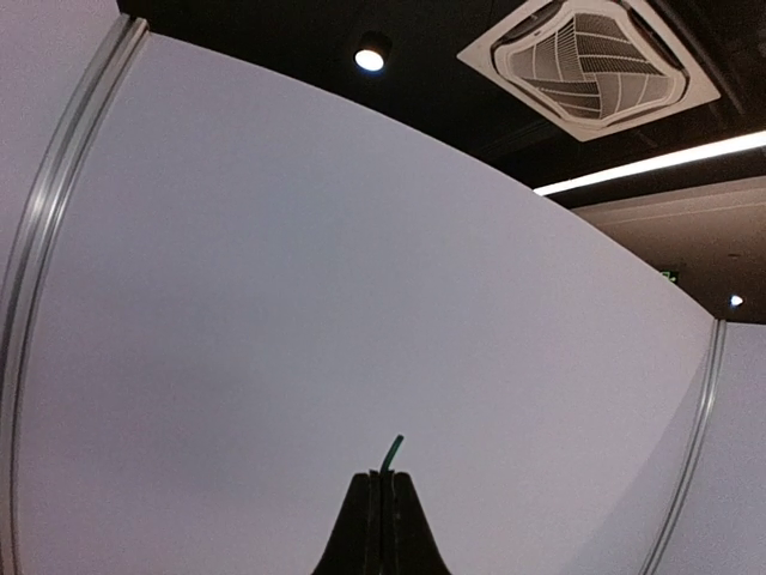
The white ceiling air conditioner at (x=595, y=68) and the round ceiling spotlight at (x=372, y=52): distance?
A string stretched from the white ceiling air conditioner at (x=595, y=68) to the round ceiling spotlight at (x=372, y=52) would measure 1072mm.

